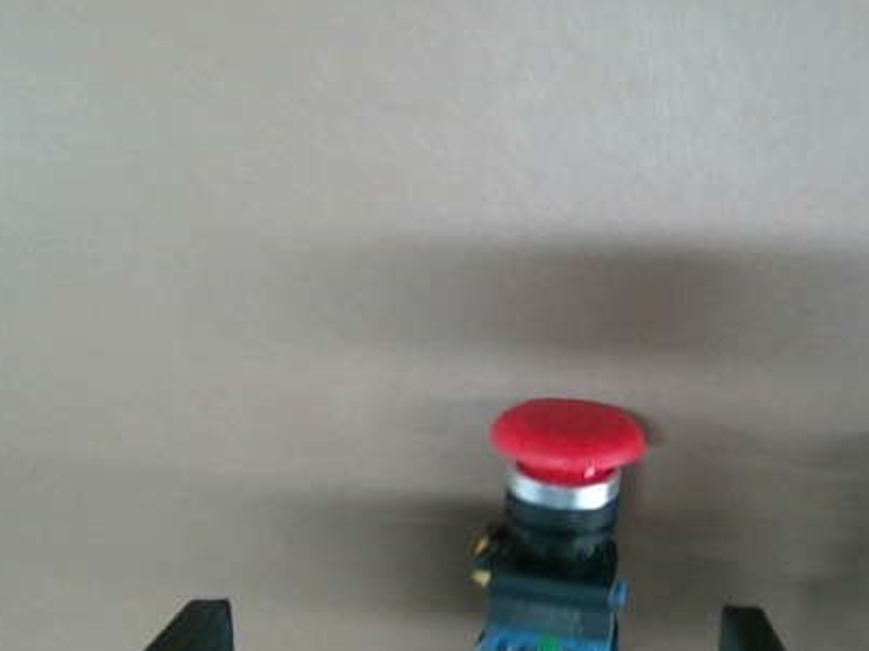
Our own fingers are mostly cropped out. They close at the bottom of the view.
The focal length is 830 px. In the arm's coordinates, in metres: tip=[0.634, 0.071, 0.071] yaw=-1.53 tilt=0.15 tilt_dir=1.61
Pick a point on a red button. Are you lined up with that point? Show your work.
Red button: pixel (559, 440)
Where the gripper would land: (519, 543)
Offset right in the picture ≈ 0.010 m
Offset up in the picture ≈ 0.027 m
Picture right, in the arm's axes = (cos(yaw), sin(yaw)) = (cos(-1.53), sin(-1.53)) = (0.041, -0.999)
Picture up, in the arm's axes = (-sin(yaw), cos(yaw)) = (0.999, 0.041)
Move = offset right * picture right + offset up * picture up = 0.010 * (0.041, -0.999) + 0.027 * (0.999, 0.041) = (0.027, -0.009) m
Goal = tip + move = (0.634, 0.071) + (0.027, -0.009) = (0.661, 0.062) m
Distance to move = sqrt(0.027^2 + (-0.009)^2) = 0.028 m
Lined up (within 0.02 m)? 0.028 >= 0.02, so no
